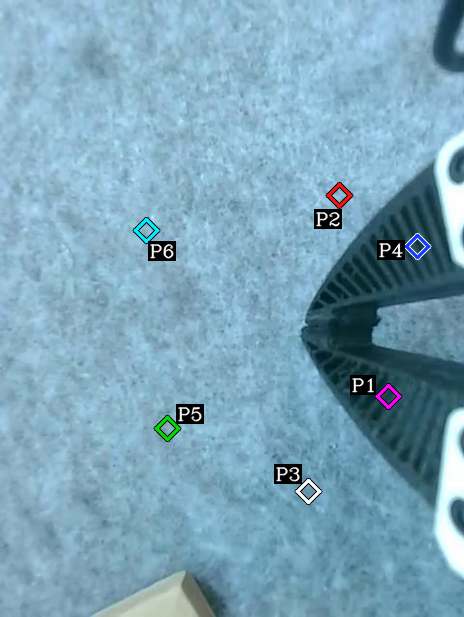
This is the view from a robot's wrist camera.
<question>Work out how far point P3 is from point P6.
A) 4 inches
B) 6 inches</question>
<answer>A)</answer>
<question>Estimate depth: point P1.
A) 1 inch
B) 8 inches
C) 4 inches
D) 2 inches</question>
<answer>C)</answer>
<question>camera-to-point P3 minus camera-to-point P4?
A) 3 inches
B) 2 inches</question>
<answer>B)</answer>
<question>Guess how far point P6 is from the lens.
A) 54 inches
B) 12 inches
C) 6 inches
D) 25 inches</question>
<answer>C)</answer>
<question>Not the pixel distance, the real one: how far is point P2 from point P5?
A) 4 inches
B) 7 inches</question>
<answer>A)</answer>
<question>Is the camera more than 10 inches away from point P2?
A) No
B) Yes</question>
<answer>A)</answer>
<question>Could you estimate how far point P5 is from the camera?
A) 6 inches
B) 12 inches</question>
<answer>A)</answer>
